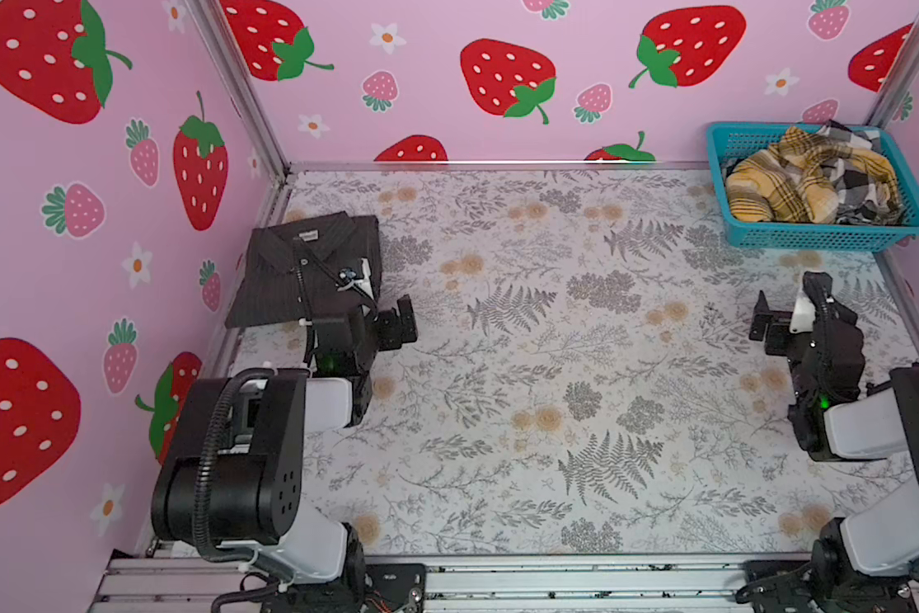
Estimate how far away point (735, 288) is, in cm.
105.3
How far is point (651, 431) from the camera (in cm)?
89.3
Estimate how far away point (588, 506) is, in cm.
82.7
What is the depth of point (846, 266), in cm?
108.2
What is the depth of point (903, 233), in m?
1.042
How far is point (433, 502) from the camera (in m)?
0.830
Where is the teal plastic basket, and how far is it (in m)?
(748, 235), 1.055 m
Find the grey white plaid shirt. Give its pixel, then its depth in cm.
(860, 199), 101.5 cm
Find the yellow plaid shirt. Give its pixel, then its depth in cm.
(785, 182), 105.6 cm
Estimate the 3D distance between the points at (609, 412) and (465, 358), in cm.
24.1
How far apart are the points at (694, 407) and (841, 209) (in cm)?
43.2
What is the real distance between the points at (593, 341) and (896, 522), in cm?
48.9
